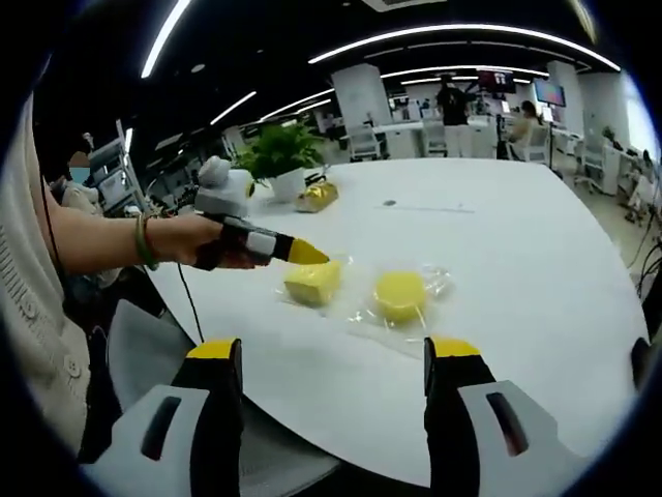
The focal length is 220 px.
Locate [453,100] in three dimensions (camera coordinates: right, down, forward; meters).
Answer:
(1.497, -1.784, 1.957)

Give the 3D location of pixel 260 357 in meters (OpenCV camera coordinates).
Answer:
(-0.113, 0.176, 0.296)

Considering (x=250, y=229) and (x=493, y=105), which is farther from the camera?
(x=493, y=105)

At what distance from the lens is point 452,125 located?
2.165 meters

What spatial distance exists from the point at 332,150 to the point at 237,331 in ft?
14.872

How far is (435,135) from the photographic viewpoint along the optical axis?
2530 mm

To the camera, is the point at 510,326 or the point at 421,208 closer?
the point at 510,326

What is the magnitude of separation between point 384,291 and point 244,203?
0.231 m

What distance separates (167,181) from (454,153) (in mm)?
6198

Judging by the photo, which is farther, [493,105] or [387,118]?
[387,118]

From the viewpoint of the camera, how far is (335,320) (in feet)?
1.080

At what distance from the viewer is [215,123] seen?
452.8 cm

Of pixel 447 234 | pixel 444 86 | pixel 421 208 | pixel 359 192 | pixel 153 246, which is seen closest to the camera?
pixel 153 246

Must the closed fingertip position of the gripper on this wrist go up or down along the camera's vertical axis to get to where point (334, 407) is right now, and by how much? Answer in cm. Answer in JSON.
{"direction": "down", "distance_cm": 13.8}

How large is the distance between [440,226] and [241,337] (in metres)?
0.480

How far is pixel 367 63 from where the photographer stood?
3819 millimetres

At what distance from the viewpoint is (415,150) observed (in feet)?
9.357

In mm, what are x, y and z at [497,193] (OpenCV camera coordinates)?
(509, -161, 522)

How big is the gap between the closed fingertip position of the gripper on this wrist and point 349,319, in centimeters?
20.5

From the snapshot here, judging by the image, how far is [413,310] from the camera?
11.34 inches

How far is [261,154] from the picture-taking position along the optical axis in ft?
2.522

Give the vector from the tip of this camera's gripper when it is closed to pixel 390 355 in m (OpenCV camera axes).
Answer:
(0.064, 0.088, 0.124)

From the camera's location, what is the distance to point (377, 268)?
408 mm

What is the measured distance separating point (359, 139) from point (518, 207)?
3291mm

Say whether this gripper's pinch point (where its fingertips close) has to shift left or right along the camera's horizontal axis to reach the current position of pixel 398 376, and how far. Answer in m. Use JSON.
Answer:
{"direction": "right", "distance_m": 0.069}

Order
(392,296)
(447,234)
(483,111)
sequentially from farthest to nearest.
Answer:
(483,111), (447,234), (392,296)

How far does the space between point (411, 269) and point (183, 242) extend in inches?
14.28
